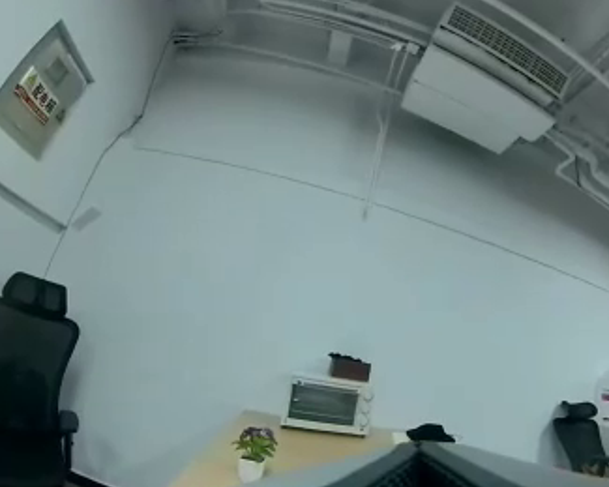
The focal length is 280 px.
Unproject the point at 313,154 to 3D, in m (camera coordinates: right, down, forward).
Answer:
(0.045, -0.591, 1.955)

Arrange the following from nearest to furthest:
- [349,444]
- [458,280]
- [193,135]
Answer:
[349,444] → [458,280] → [193,135]

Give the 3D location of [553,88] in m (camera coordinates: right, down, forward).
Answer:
(1.379, -1.067, 1.246)

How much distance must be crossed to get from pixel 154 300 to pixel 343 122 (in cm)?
165.3

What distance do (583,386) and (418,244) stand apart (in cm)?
189.2

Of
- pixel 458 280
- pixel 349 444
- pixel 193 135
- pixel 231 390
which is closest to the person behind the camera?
pixel 349 444

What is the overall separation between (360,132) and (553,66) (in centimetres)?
135.3

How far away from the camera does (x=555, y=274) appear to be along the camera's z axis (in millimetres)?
1668

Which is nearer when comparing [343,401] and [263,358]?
[343,401]

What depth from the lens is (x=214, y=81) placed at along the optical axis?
216.8 centimetres

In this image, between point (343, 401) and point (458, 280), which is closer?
point (343, 401)

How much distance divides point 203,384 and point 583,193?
141.18 inches

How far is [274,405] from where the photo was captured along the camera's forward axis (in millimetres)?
1419

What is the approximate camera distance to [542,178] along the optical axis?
1986mm

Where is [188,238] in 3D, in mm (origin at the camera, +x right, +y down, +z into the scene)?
(-677, -40, 1747)

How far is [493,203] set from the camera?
6.129ft

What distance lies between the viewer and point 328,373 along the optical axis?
1.412 meters

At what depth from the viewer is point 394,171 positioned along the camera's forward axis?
1929mm

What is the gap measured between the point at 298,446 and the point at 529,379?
1668mm

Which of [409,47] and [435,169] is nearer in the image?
[409,47]

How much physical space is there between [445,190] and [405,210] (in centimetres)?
37.8

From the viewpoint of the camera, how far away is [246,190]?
1855 mm

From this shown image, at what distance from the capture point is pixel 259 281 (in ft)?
5.428
